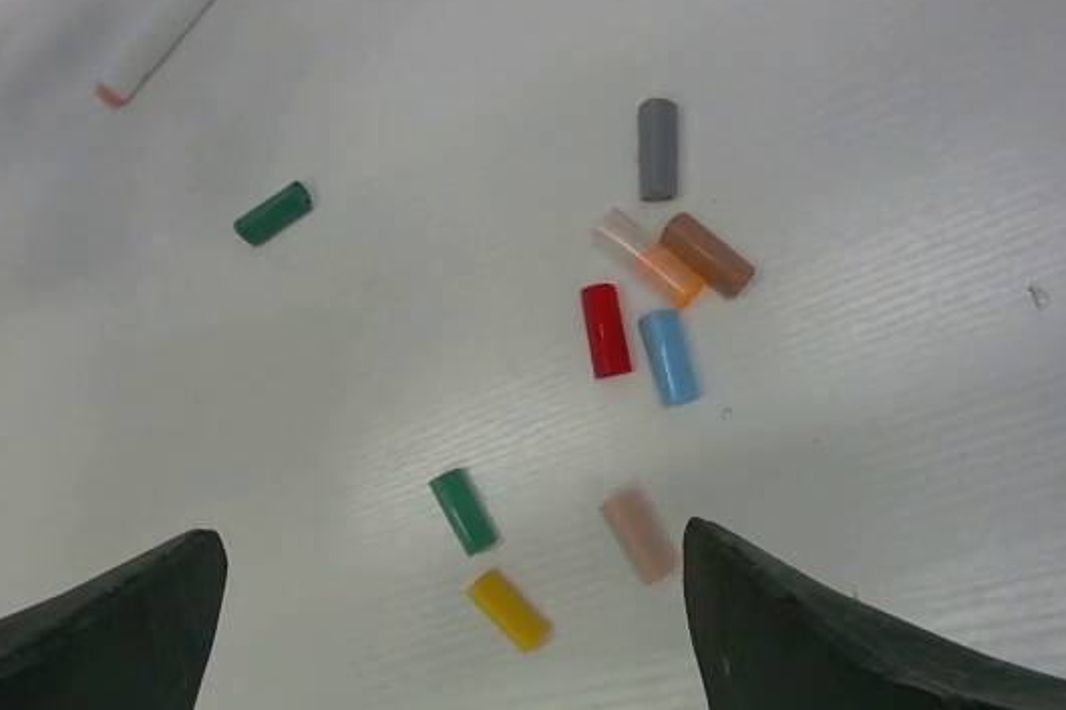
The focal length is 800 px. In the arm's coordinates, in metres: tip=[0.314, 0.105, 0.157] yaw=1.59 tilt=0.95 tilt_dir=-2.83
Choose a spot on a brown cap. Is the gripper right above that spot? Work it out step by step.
Brown cap: pixel (711, 254)
Where the gripper would land: (609, 504)
Offset right in the picture ≈ 0.037 m
Offset up in the picture ≈ 0.078 m
Picture right, in the arm's axes = (cos(yaw), sin(yaw)) = (cos(1.59), sin(1.59)) = (-0.019, 1.000)
Picture up, in the arm's axes = (-sin(yaw), cos(yaw)) = (-1.000, -0.019)
Move = offset right × picture right + offset up × picture up = 0.037 × (-0.019, 1.000) + 0.078 × (-1.000, -0.019) = (-0.079, 0.036) m
New position = tip + move = (0.314, 0.105) + (-0.079, 0.036) = (0.235, 0.141) m
Length of the move = √((-0.079)² + 0.036²) = 0.087 m
Lined up (within 0.02 m)? 0.087 ≥ 0.02, so no
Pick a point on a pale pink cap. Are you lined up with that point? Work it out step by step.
Pale pink cap: pixel (636, 534)
Where the gripper would land: (609, 504)
Offset right in the picture ≈ 0.009 m
Offset up in the picture ≈ -0.010 m
Picture right, in the arm's axes = (cos(yaw), sin(yaw)) = (cos(1.59), sin(1.59)) = (-0.019, 1.000)
Picture up, in the arm's axes = (-sin(yaw), cos(yaw)) = (-1.000, -0.019)
Move = offset right × picture right + offset up × picture up = 0.009 × (-0.019, 1.000) + (-0.010) × (-1.000, -0.019) = (0.010, 0.009) m
New position = tip + move = (0.314, 0.105) + (0.010, 0.009) = (0.324, 0.114) m
Length of the move = √(0.010² + 0.009²) = 0.013 m
Lined up (within 0.02 m)? 0.013 < 0.02, so yes
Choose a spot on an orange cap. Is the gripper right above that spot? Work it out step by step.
Orange cap: pixel (646, 256)
Where the gripper would land: (609, 504)
Offset right in the picture ≈ 0.016 m
Offset up in the picture ≈ 0.081 m
Picture right, in the arm's axes = (cos(yaw), sin(yaw)) = (cos(1.59), sin(1.59)) = (-0.019, 1.000)
Picture up, in the arm's axes = (-sin(yaw), cos(yaw)) = (-1.000, -0.019)
Move = offset right × picture right + offset up × picture up = 0.016 × (-0.019, 1.000) + 0.081 × (-1.000, -0.019) = (-0.081, 0.014) m
New position = tip + move = (0.314, 0.105) + (-0.081, 0.014) = (0.233, 0.119) m
Length of the move = √((-0.081)² + 0.014²) = 0.082 m
Lined up (within 0.02 m)? 0.082 ≥ 0.02, so no
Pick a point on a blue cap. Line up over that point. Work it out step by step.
Blue cap: pixel (670, 357)
Where the gripper would land: (609, 504)
Offset right in the picture ≈ 0.023 m
Offset up in the picture ≈ 0.048 m
Picture right, in the arm's axes = (cos(yaw), sin(yaw)) = (cos(1.59), sin(1.59)) = (-0.019, 1.000)
Picture up, in the arm's axes = (-sin(yaw), cos(yaw)) = (-1.000, -0.019)
Move = offset right × picture right + offset up × picture up = 0.023 × (-0.019, 1.000) + 0.048 × (-1.000, -0.019) = (-0.048, 0.022) m
New position = tip + move = (0.314, 0.105) + (-0.048, 0.022) = (0.266, 0.127) m
Length of the move = √((-0.048)² + 0.022²) = 0.053 m
Lined up to begin with (within 0.02 m)? 0.053 ≥ 0.02, so no
